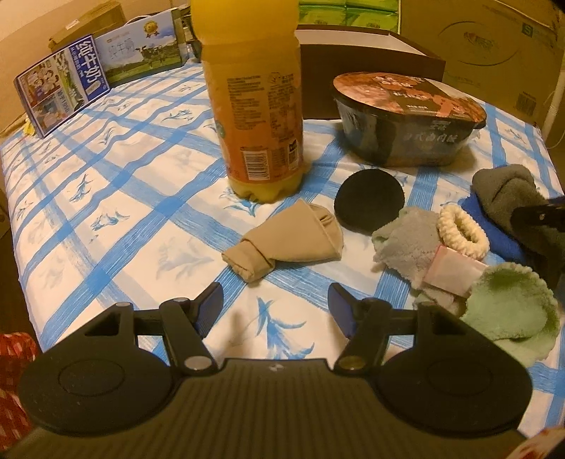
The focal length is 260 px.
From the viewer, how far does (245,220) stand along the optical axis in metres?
0.25

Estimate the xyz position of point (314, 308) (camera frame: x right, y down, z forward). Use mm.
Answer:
(29, 65, 190)

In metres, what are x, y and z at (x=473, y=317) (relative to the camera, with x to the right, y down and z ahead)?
(0.128, 0.061, 0.127)

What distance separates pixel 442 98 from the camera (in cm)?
24.3

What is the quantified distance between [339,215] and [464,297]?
0.434 feet

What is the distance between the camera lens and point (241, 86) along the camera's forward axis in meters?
0.18

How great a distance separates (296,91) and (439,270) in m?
0.18

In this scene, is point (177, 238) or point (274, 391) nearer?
point (274, 391)

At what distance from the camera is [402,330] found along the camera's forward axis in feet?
0.28

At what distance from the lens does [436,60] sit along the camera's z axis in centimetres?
27.5

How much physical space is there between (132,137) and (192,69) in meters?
0.38

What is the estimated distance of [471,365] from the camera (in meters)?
0.05

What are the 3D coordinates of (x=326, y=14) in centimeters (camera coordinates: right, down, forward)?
(12.3, -50.9, 48.3)

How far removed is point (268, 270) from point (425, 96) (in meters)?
0.26

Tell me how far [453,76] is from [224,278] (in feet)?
2.15

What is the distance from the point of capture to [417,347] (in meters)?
0.06

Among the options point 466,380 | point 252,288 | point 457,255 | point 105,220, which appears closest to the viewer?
point 466,380

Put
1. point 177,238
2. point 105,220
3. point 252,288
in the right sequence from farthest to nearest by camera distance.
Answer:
point 105,220, point 177,238, point 252,288

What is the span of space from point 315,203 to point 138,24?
79.0 cm

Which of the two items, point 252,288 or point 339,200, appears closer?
point 252,288

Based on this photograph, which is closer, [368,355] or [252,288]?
[368,355]

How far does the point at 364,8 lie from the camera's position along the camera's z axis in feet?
1.47

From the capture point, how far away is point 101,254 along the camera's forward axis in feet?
0.76
